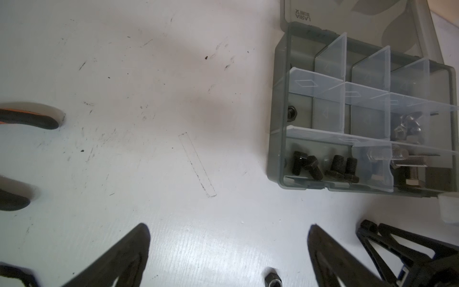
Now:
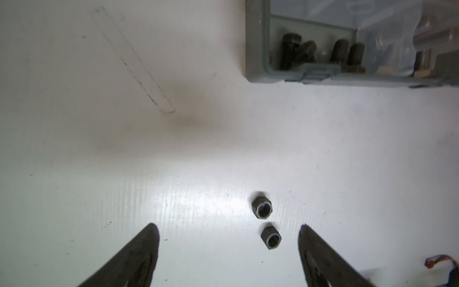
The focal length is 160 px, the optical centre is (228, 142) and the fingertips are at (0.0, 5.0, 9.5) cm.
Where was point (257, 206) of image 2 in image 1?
[269, 282]
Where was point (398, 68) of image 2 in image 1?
[384, 183]
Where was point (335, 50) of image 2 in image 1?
[334, 162]
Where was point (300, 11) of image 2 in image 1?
[308, 136]
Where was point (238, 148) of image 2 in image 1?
[257, 227]
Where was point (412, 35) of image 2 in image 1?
[392, 160]
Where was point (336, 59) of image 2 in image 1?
[335, 169]
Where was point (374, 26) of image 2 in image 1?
[364, 147]
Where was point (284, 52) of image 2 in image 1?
[295, 161]
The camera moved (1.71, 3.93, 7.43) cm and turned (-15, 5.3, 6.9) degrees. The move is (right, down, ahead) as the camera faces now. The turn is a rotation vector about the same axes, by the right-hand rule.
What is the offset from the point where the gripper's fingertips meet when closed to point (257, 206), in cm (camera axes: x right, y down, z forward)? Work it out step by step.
Match in image 1: (269, 282)
Lens distortion: small
Without the rotation = (269, 282) rotated by (15, -5.3, -6.9) degrees = (260, 215)
Disparity in y = 215 - 206 = 9 px, too small to triangulate
Estimated depth ≈ 17.8 cm
Right of the camera ≈ 3.2 cm
Down from the camera ≈ 6.6 cm
Offset = (right, down, depth) - fingertips = (3.2, 6.6, 17.8) - (0.0, 5.0, 9.5) = (3.2, 1.6, 8.3) cm
If I closed now, would that point be between the fingertips? no
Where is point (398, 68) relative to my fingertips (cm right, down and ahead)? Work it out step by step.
Match in image 1: (384, 183)
Lens distortion: small, but non-square pixels can throw off triangulation
Estimated depth ≈ 16.1 cm
Right of the camera ≈ 17.1 cm
Down from the camera ≈ -7.0 cm
Offset = (right, down, depth) - fingertips = (17.1, -7.0, 16.1) - (0.0, 5.0, 9.5) = (17.1, -12.0, 6.6) cm
If I closed now, would that point be between the fingertips? no
